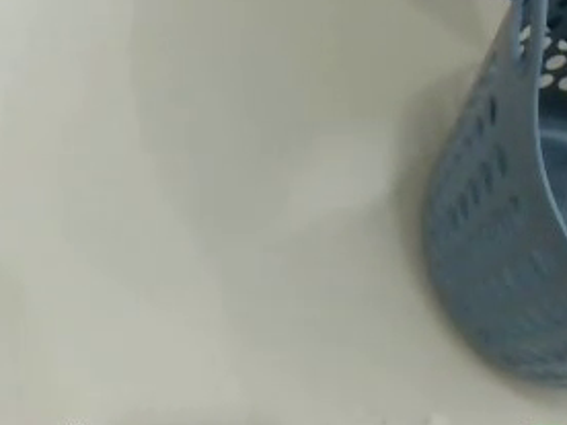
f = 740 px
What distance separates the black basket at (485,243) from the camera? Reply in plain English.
It's roughly 363 mm from the lens.

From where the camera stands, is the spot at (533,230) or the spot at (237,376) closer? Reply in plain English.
Looks like the spot at (533,230).

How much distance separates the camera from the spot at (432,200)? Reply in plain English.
Maybe 451 mm.

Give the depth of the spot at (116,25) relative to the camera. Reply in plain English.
That's 497 mm.

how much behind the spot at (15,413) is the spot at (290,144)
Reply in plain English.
The spot at (290,144) is 81 mm farther back.

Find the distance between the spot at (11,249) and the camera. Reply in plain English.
Estimated at 438 mm.

